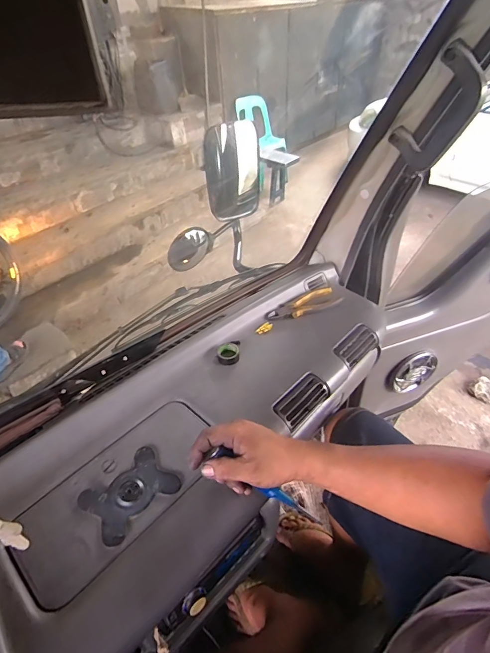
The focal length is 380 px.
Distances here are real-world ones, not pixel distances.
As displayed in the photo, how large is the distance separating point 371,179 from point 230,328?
38.8cm

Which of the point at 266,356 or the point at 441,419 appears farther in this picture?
the point at 441,419

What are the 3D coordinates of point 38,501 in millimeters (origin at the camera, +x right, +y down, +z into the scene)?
(-283, 240, 516)

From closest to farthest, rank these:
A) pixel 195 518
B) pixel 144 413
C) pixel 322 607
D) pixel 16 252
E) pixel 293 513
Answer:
pixel 195 518
pixel 144 413
pixel 322 607
pixel 293 513
pixel 16 252

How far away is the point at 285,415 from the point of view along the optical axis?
1.977ft

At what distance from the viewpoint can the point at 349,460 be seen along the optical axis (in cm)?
45.7

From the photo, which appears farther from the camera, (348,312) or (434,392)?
(434,392)

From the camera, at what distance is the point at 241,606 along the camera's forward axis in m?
0.876

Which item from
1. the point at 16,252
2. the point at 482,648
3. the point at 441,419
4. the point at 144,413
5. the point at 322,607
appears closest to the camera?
the point at 482,648

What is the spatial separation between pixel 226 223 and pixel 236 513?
0.835 meters

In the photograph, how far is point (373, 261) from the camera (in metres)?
0.891

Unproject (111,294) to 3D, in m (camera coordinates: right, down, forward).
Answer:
(-0.950, -0.225, 2.683)

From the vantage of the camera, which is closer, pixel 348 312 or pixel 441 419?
pixel 348 312

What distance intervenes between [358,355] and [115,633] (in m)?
0.541

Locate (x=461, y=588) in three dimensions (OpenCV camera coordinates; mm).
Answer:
(272, 329, 472)

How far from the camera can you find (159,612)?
41.4 centimetres

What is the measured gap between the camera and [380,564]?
582 millimetres

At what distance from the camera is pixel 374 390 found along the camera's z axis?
1.523 metres

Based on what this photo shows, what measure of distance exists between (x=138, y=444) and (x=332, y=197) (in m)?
0.610

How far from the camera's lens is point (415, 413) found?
2057mm

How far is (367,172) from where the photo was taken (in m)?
0.703

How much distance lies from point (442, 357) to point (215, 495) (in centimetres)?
218.8

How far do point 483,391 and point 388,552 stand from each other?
188.4 cm
